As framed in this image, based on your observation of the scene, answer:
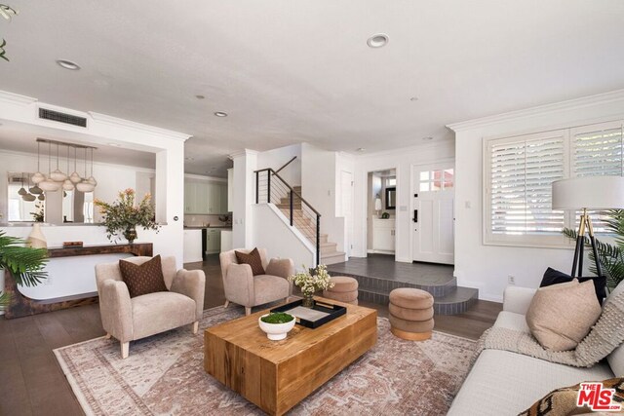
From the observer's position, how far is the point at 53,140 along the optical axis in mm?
5758

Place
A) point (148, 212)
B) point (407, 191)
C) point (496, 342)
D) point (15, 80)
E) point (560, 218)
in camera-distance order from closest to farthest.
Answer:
point (496, 342), point (15, 80), point (560, 218), point (148, 212), point (407, 191)

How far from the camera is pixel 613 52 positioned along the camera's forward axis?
2.74 m

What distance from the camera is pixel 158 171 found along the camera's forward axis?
543 centimetres

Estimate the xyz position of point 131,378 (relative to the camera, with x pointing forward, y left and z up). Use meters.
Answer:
(2.32, 1.40, -1.32)

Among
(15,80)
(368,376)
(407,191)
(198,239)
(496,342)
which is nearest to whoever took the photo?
(496,342)

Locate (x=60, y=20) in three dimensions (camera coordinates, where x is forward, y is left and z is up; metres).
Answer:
(2.32, 1.94, 1.45)

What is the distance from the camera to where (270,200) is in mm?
7129

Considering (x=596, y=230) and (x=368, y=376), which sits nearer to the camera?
(x=368, y=376)

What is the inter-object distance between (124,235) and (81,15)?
3345 mm

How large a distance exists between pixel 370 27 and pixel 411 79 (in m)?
1.07

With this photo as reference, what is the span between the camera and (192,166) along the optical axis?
27.8ft

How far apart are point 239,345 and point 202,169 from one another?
7782 mm

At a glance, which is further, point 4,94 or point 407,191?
point 407,191

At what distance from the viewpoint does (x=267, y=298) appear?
3.86 m

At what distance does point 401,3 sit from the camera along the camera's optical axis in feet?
6.97

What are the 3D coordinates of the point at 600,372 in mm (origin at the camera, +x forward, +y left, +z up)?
(1569, -1504, -860)

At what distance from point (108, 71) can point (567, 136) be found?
555cm

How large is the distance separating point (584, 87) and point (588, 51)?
994 millimetres

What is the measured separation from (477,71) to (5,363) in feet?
16.8

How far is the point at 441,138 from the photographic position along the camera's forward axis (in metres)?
5.68

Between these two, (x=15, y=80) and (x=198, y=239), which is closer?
(x=15, y=80)

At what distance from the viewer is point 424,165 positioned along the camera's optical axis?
6.20 m
